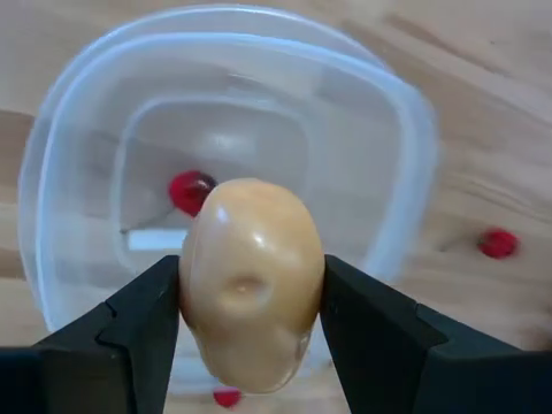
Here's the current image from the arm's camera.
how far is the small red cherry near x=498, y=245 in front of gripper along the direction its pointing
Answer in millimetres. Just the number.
150
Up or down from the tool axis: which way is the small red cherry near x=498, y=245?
down
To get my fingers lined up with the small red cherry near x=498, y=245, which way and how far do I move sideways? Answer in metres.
0.19 to the right
